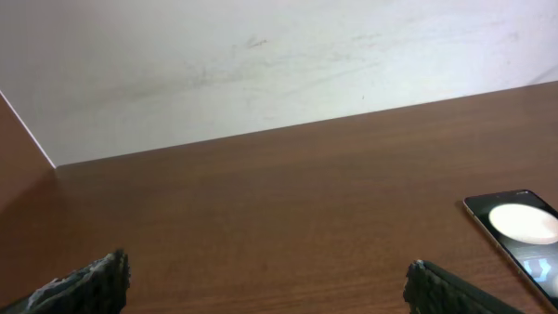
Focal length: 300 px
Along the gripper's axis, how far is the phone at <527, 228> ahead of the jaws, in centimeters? 16.4
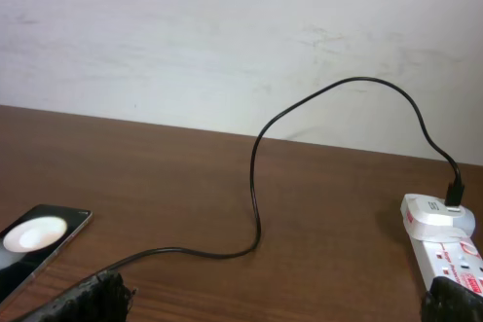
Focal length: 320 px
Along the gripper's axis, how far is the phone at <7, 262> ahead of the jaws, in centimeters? 16.5
